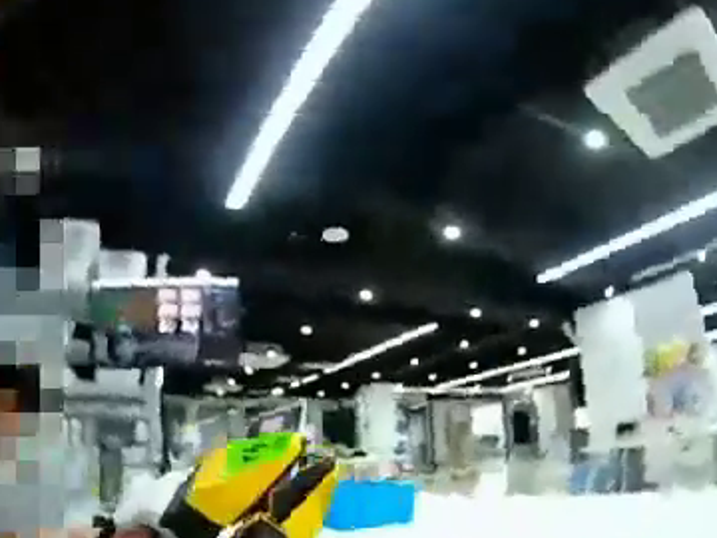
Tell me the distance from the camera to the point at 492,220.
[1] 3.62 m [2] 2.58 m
[1] 3.62 m
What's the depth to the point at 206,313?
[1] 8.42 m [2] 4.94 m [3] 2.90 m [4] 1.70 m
[4] 1.70 m
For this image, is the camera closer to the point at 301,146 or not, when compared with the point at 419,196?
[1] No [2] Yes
[2] Yes
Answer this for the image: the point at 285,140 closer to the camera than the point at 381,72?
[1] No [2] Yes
[1] No
